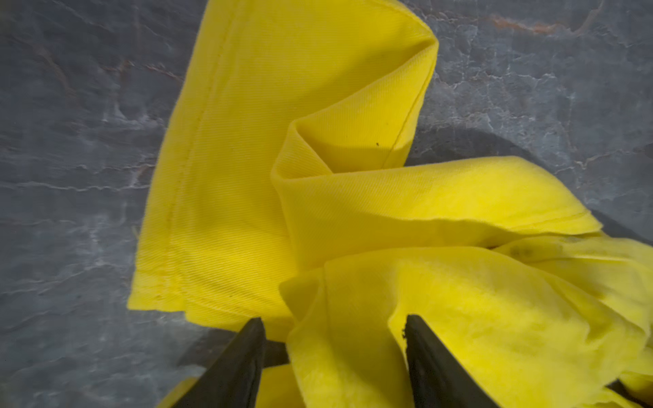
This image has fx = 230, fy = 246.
The approach-axis offset between the TCP and the yellow cloth at (552, 302) is 24 millimetres.
For alignment with the yellow cloth at (552, 302), the direction of travel is right.
